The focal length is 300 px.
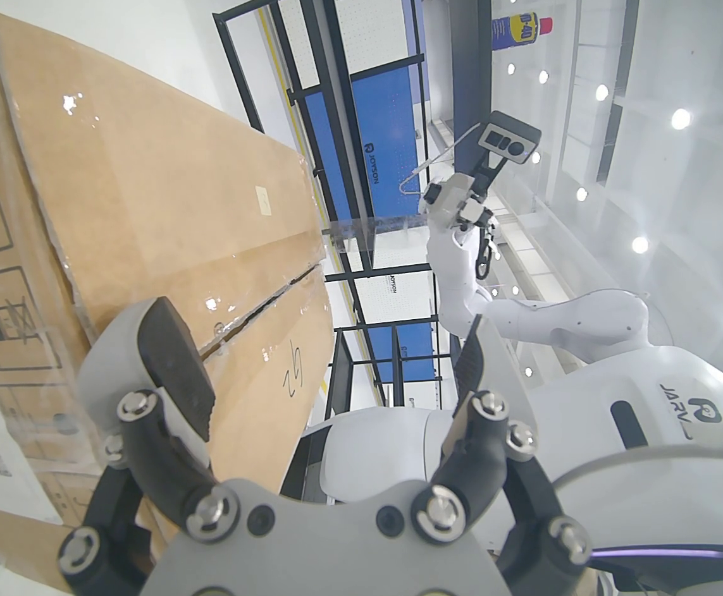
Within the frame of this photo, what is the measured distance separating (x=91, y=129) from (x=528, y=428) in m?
0.159

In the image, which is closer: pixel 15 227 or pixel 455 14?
pixel 15 227

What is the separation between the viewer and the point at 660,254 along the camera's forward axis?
380.0 cm

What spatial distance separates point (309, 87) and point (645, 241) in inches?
173.72

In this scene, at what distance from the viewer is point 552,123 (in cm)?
484.1

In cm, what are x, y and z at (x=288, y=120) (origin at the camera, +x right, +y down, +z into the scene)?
(-63.3, -154.6, 257.9)

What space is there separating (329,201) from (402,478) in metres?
3.005

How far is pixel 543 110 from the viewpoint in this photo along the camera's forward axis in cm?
487.3

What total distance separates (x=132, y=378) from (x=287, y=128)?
292.7cm

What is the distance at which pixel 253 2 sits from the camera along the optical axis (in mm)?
818

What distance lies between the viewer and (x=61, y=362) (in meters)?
0.079

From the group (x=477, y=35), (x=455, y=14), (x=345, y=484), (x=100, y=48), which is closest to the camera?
(x=100, y=48)

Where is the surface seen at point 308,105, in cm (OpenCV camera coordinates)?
(-45.7, -167.8, 259.3)

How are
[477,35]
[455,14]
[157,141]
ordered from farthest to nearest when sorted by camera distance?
[455,14] > [477,35] > [157,141]

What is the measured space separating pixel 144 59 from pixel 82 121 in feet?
1.176

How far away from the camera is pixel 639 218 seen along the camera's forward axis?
159.47 inches

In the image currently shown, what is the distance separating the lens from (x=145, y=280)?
10.2 centimetres

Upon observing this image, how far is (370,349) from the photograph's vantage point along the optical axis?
4080 mm

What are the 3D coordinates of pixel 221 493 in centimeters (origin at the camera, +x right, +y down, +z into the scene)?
(-2.8, 4.0, 5.7)

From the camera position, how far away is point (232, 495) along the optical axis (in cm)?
5.7

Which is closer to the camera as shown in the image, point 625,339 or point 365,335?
point 625,339

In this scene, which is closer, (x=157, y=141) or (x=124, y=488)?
(x=124, y=488)

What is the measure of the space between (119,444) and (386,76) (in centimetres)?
313.1
